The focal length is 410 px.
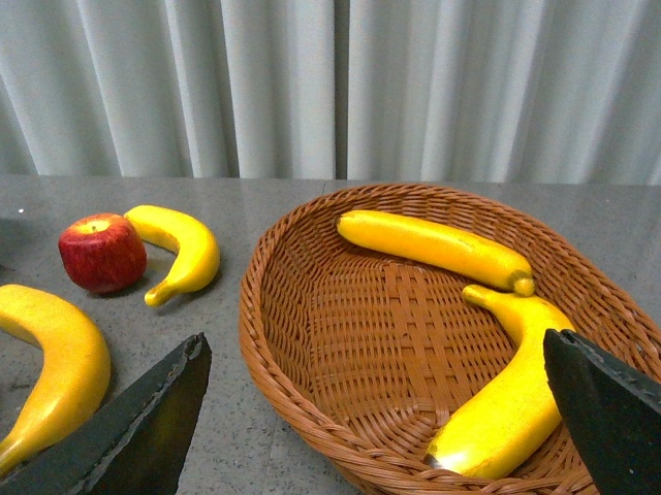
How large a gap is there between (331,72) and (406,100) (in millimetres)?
125

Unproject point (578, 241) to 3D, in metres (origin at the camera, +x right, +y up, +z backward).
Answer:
(0.286, 0.012, -0.471)

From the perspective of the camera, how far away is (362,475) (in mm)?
166

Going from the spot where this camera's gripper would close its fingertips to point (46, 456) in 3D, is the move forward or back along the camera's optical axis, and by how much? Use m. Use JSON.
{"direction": "back", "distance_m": 0.039}

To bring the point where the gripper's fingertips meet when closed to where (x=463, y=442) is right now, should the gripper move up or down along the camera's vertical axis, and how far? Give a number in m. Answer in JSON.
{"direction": "down", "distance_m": 0.070}

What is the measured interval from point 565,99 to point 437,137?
194 millimetres

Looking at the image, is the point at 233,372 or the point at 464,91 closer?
the point at 233,372

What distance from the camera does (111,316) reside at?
35.4cm

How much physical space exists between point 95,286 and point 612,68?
2.235ft

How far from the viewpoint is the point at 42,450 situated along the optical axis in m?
0.217

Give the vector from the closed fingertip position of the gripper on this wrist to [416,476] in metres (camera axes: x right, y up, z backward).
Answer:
(0.026, -0.067, -0.061)

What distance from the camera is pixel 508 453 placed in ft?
0.650

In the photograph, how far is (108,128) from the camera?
65.1 centimetres

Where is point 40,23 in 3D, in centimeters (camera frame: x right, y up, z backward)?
(-40.6, 32.2, -57.1)

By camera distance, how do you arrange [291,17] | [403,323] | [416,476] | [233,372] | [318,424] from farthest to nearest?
1. [291,17]
2. [403,323]
3. [233,372]
4. [318,424]
5. [416,476]

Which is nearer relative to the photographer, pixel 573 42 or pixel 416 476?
pixel 416 476

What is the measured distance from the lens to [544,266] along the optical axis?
335 mm

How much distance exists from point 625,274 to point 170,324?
439 mm

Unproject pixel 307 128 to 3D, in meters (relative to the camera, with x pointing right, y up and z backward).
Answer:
(-0.036, 0.189, -0.624)

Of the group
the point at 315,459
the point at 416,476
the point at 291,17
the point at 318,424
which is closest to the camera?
the point at 416,476

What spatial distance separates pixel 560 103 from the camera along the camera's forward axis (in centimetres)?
60.5

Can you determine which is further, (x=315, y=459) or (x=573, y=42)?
(x=573, y=42)

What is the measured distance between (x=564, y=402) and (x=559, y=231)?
0.460m

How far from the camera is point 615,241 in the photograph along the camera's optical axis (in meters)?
0.470

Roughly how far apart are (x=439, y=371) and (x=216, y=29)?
550 millimetres

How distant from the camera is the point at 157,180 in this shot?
0.639 m

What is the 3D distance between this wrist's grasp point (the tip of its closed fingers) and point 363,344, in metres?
0.211
